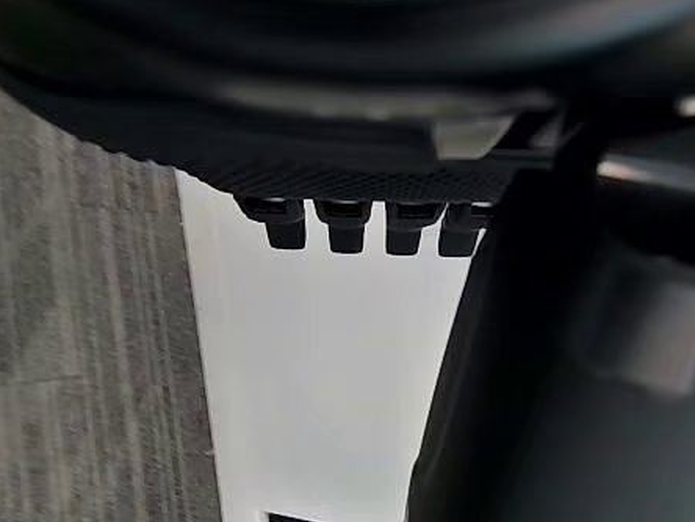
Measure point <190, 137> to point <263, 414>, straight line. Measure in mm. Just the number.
489
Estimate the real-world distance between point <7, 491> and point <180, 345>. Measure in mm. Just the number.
241
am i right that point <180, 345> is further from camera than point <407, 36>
Yes
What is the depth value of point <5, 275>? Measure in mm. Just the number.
540
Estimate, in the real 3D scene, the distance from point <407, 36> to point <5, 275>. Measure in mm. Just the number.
628
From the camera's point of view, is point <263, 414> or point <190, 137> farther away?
point <263, 414>
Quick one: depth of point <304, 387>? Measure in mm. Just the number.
455
